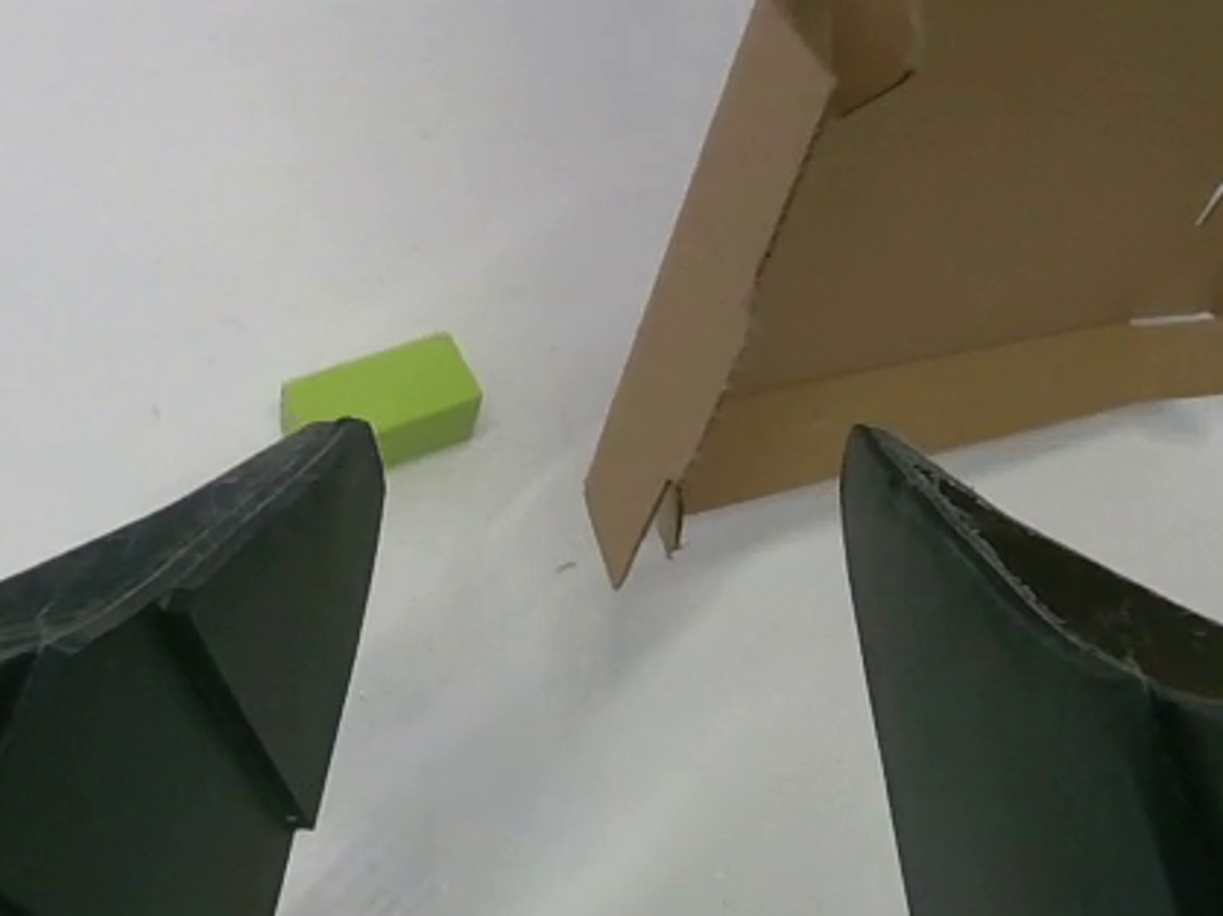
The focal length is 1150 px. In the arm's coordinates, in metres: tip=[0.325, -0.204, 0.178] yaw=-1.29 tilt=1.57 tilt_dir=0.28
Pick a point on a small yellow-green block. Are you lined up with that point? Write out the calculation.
Small yellow-green block: at (416, 390)
Spot straight below the gripper: (452, 810)
Offset right in the picture ≈ -0.024 m
Offset up in the picture ≈ 0.104 m
Picture right, in the arm's axes = (cos(yaw), sin(yaw)) = (cos(-1.29), sin(-1.29)) = (0.277, -0.961)
Picture up, in the arm's axes = (-sin(yaw), cos(yaw)) = (0.961, 0.277)
Move = offset right × picture right + offset up × picture up = -0.024 × (0.277, -0.961) + 0.104 × (0.961, 0.277) = (0.093, 0.052) m
New position = tip + move = (0.325, -0.204) + (0.093, 0.052) = (0.418, -0.152) m
Length of the move = √(0.093² + 0.052²) = 0.107 m
Lined up (within 0.02 m)? 0.107 ≥ 0.02, so no
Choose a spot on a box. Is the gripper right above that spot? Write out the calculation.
Box: at (1127, 71)
Spot straight below the gripper: (452, 810)
Offset right in the picture ≈ 0.140 m
Offset up in the picture ≈ 0.154 m
Picture right, in the arm's axes = (cos(yaw), sin(yaw)) = (cos(-1.29), sin(-1.29)) = (0.277, -0.961)
Picture up, in the arm's axes = (-sin(yaw), cos(yaw)) = (0.961, 0.277)
Move = offset right × picture right + offset up × picture up = 0.140 × (0.277, -0.961) + 0.154 × (0.961, 0.277) = (0.187, -0.092) m
New position = tip + move = (0.325, -0.204) + (0.187, -0.092) = (0.512, -0.296) m
Length of the move = √(0.187² + (-0.092)²) = 0.208 m
Lined up (within 0.02 m)? 0.208 ≥ 0.02, so no
